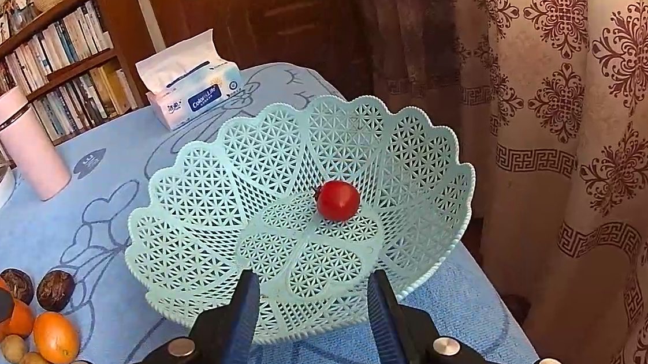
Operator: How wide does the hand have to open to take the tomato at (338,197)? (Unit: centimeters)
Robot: 2.9 cm
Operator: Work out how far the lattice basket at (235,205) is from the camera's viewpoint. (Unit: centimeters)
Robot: 27.2 cm
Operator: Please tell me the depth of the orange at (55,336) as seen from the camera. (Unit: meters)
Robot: 0.182 m
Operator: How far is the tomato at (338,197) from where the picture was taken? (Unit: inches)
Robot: 9.2 in
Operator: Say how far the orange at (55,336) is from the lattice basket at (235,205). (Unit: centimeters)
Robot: 17.1 cm
